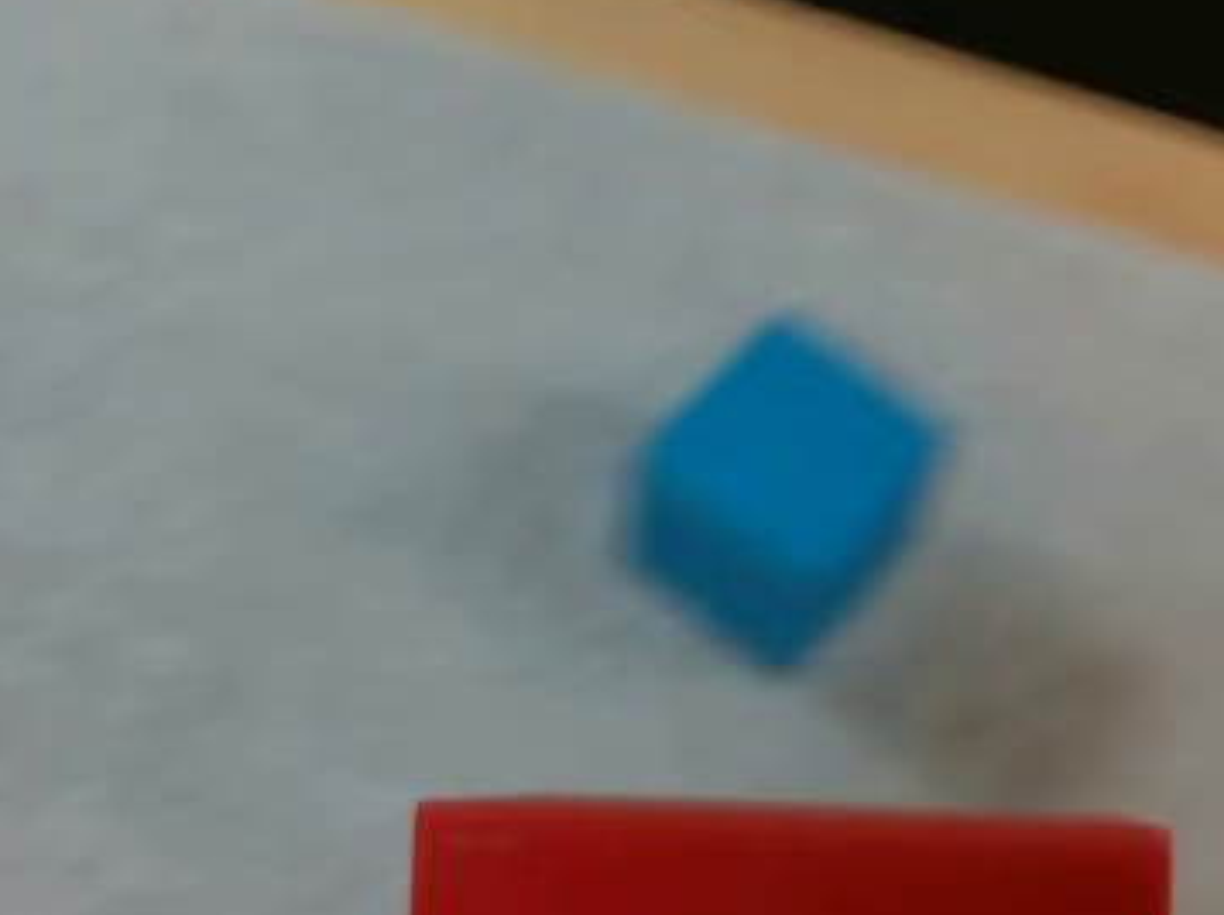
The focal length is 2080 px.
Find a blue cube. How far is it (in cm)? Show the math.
Location: (790, 474)
Opposite edges: (693, 600), (870, 373)
Size in the image = sqrt((870 - 693)^2 + (600 - 373)^2) = 288 px
Real size: about 5.1 cm
Depth = focal length * real size / size in the image = 2080 * 5.1 / 288 = 36.8 cm
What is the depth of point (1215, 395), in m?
0.412
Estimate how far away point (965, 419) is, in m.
0.406
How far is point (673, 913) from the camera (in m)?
0.105
